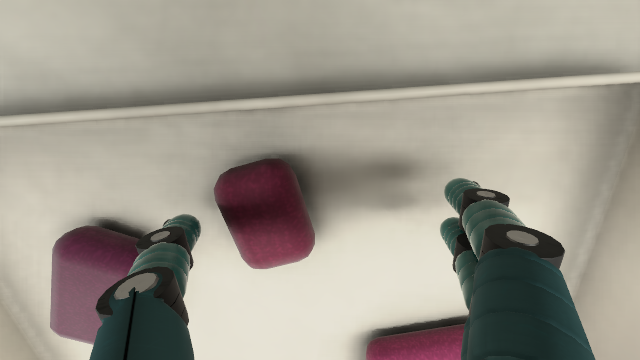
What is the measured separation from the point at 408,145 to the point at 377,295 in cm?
12.3

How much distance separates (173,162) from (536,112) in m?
0.230

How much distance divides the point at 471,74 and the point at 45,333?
385 mm

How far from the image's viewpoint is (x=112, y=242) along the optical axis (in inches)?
5.85

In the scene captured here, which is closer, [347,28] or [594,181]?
[347,28]

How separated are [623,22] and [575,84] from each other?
0.343 ft

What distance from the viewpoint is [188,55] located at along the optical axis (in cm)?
13.4

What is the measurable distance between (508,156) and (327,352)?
0.214 m

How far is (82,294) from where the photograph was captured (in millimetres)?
147

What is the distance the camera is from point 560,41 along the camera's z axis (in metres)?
0.133

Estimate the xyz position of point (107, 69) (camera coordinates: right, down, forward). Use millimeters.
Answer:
(-125, -65, 136)

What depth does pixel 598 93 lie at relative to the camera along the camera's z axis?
138mm

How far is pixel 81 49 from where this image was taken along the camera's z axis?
13.3 centimetres

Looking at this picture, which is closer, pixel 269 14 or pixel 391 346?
pixel 269 14

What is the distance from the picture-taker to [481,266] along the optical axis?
0.206 ft

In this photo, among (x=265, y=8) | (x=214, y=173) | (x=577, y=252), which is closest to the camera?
(x=265, y=8)

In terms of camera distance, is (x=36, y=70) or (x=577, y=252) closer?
(x=36, y=70)

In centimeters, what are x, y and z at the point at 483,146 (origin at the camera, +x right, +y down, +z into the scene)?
(10.5, -2.2, 14.8)

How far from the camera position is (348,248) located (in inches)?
6.78

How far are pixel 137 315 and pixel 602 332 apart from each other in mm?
282

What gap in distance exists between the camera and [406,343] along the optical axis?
18.3 cm

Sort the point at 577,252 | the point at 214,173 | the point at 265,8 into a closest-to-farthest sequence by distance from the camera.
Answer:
1. the point at 265,8
2. the point at 214,173
3. the point at 577,252

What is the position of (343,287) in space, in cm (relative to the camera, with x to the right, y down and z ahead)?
(1.9, 8.6, 18.4)
